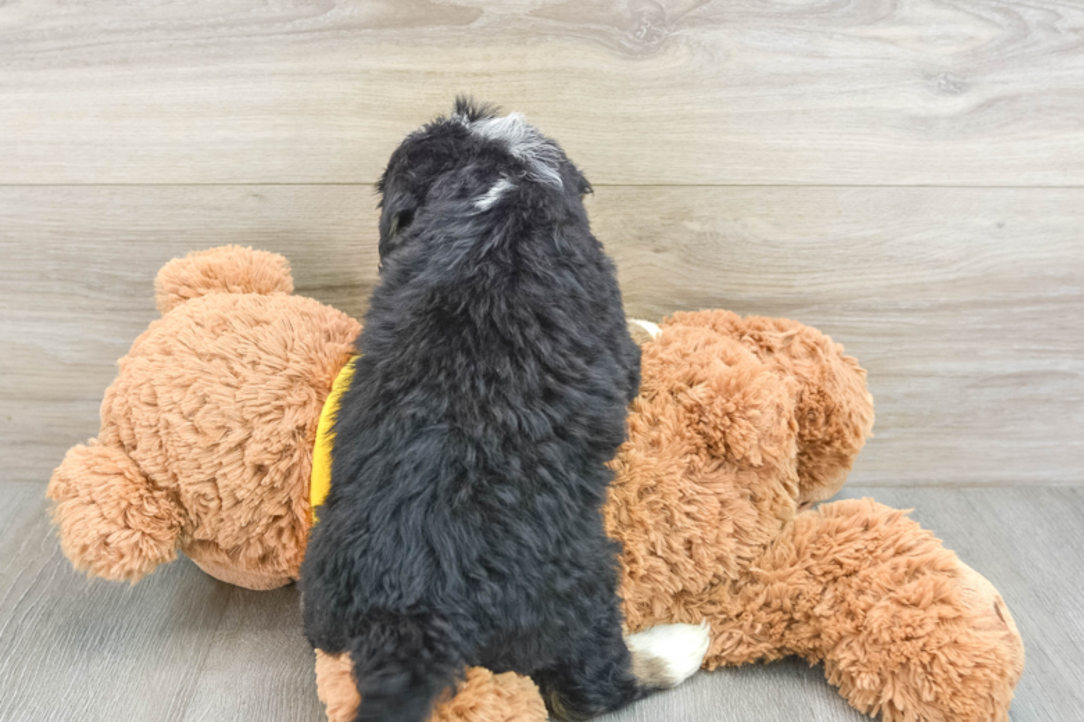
Query: What is the distance between the camera and the brown teddy bear @ (665, 511)?
[a] 15.7 centimeters
[b] 64.3 centimeters
[c] 25.1 centimeters
[d] 40.2 centimeters
Result: [b]
